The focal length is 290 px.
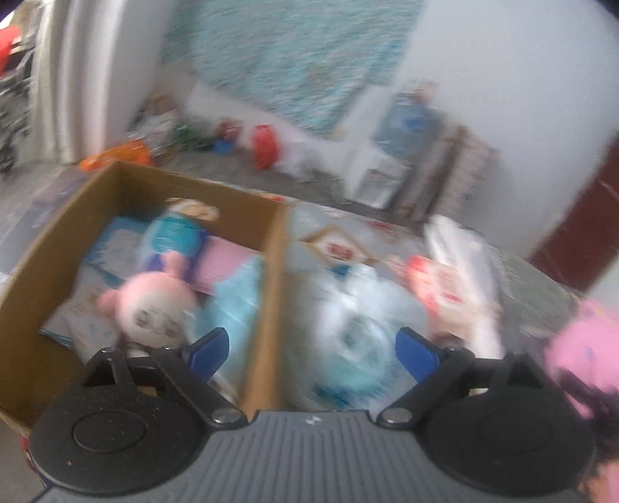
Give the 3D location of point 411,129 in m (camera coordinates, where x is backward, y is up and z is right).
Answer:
(-1.476, 0.787, 0.569)

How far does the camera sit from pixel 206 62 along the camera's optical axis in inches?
52.38

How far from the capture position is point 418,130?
148.7cm

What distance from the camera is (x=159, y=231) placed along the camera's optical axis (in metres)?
0.359

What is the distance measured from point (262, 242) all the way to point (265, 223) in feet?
0.108

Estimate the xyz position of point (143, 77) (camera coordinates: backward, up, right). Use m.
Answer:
(-1.196, 1.077, -0.971)

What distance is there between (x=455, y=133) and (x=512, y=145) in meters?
0.630

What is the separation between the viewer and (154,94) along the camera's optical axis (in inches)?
54.58

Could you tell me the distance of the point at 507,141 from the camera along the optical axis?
5.462ft

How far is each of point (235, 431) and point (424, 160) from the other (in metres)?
1.957

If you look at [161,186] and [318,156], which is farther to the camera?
[318,156]

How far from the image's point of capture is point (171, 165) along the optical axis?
1.358m

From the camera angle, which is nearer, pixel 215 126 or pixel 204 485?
pixel 204 485

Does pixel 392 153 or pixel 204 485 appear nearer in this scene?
pixel 204 485

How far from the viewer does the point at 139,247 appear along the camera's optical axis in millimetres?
364

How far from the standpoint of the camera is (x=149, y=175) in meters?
0.369

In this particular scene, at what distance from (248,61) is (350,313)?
166.8 cm

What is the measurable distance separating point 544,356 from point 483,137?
1.693 metres

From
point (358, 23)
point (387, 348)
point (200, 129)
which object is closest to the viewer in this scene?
point (387, 348)

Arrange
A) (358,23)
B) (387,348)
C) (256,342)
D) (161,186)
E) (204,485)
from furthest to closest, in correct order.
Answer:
(358,23) > (161,186) > (387,348) > (256,342) > (204,485)

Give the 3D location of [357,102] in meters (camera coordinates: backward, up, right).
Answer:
(-1.581, 1.007, 0.277)

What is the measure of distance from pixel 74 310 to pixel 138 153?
1.296 m

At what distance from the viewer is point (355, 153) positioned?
1823 millimetres
